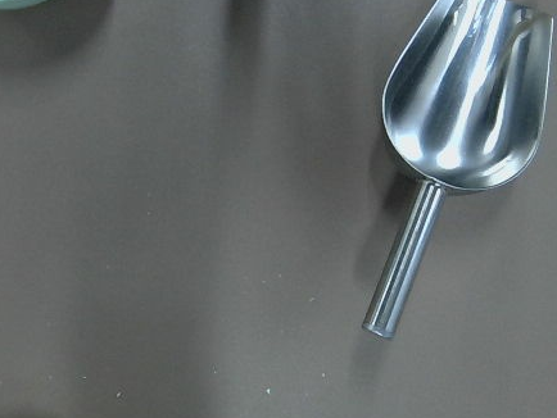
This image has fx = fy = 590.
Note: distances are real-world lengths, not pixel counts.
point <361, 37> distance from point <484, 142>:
10.7 centimetres
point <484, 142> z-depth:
37.4 centimetres
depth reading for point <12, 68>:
39.3 centimetres
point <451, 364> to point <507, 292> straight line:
6.0 centimetres
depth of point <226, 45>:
39.8 centimetres
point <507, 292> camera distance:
39.3 centimetres
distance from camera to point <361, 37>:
40.1 centimetres
